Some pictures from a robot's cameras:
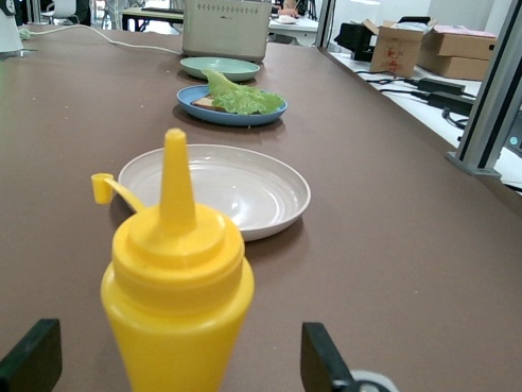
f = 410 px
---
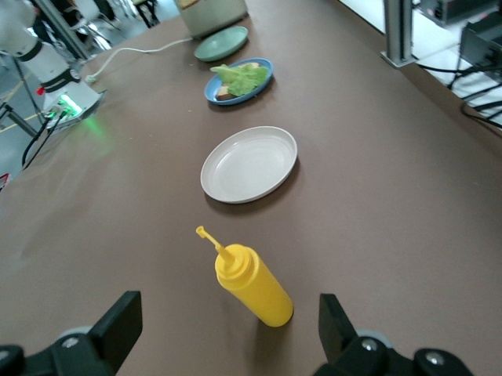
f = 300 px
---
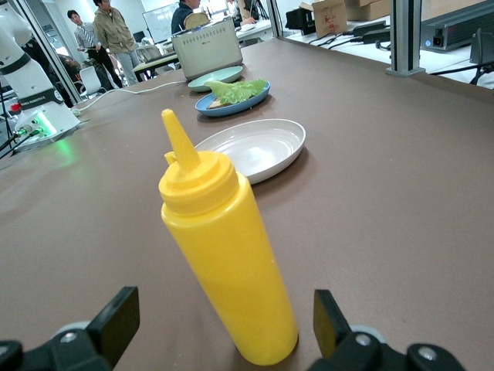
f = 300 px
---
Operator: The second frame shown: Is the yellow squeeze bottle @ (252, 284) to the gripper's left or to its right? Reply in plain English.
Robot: Relative to my fingers, the yellow squeeze bottle @ (252, 284) is on my right.
